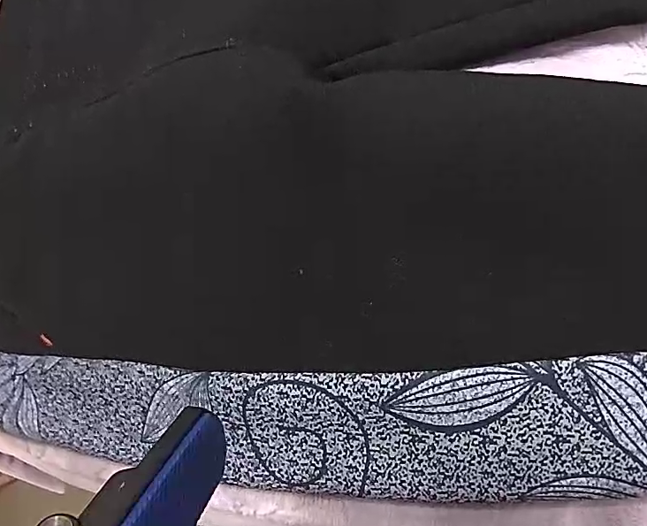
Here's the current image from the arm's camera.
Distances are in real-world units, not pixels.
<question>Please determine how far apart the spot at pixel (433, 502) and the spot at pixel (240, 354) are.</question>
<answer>Looks like 92 mm.</answer>
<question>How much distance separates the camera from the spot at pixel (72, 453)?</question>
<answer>Approximately 258 mm.</answer>
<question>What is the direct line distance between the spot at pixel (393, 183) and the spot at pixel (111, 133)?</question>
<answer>About 155 mm apart.</answer>
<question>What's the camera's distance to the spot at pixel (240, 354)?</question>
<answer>The spot at pixel (240, 354) sits about 206 mm away.</answer>
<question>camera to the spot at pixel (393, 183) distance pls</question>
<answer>Roughly 175 mm.</answer>
